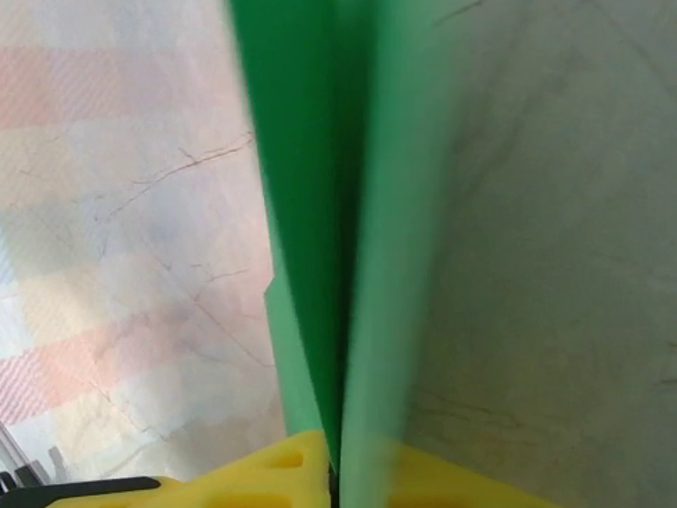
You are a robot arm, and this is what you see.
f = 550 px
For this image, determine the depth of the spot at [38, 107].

20.0 centimetres

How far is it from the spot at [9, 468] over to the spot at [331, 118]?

64.3 centimetres

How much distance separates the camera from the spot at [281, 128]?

8.3 centimetres

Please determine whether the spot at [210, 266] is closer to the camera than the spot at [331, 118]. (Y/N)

N

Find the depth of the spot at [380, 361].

9.6 centimetres

